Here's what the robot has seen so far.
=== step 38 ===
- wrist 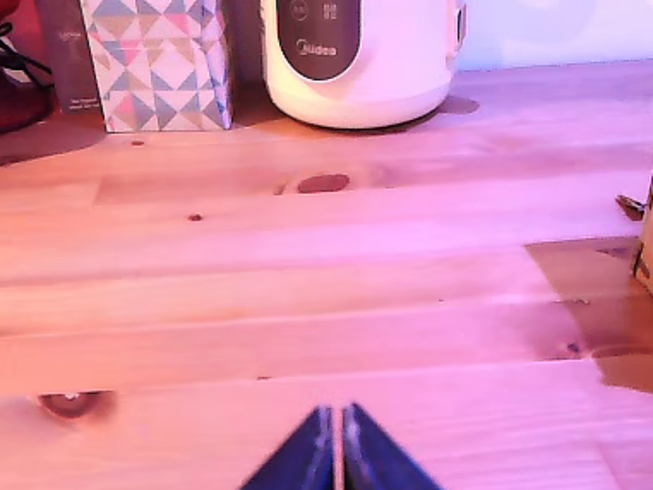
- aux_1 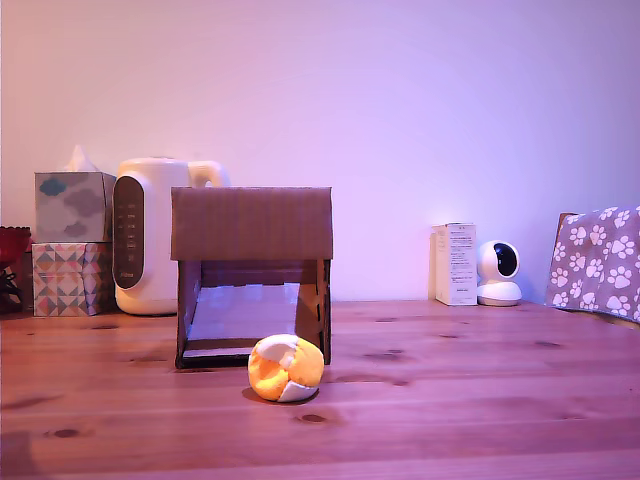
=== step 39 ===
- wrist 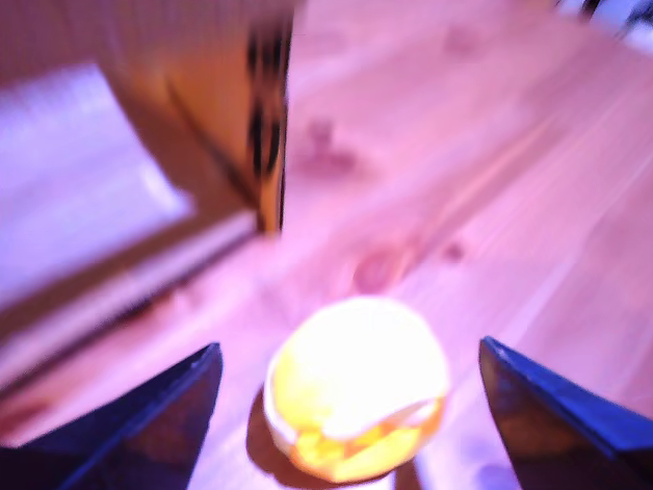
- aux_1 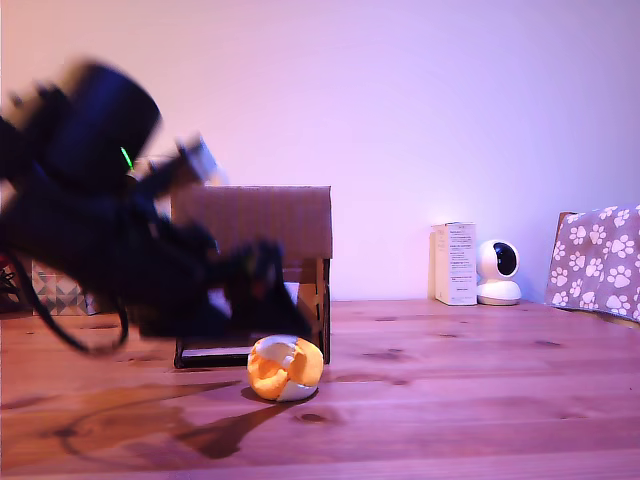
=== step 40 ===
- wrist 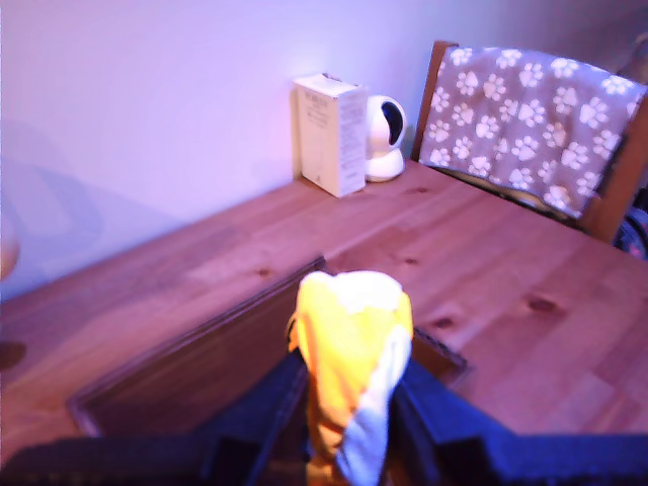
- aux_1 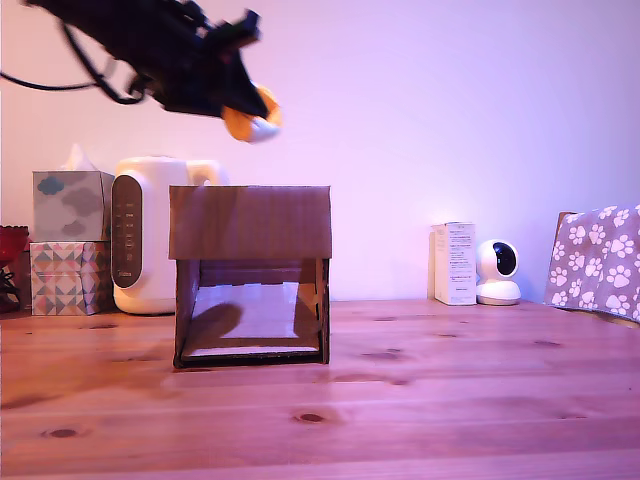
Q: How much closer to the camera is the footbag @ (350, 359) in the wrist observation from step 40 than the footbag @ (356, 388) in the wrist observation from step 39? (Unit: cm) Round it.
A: 4 cm.
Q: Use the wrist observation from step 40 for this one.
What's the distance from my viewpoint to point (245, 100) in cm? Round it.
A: 55 cm.
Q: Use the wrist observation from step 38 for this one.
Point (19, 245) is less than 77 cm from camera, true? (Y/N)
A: Y.
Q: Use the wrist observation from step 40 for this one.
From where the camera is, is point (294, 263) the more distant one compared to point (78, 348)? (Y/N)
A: Y.
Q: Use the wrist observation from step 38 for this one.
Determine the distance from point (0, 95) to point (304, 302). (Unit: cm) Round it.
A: 39 cm.
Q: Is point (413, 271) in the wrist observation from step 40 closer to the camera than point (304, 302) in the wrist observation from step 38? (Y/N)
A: N.
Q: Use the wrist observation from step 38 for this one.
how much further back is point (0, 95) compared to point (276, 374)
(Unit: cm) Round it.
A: 29 cm.
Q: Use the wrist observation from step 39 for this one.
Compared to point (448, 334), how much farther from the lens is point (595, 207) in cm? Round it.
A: 6 cm.
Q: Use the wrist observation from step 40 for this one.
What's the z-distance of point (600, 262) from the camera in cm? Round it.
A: 52 cm.
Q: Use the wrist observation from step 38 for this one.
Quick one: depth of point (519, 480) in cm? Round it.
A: 29 cm.
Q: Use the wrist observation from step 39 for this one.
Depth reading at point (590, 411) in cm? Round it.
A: 9 cm.
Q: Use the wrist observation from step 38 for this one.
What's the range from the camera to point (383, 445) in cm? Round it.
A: 11 cm.
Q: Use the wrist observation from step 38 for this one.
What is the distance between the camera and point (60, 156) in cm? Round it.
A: 58 cm.
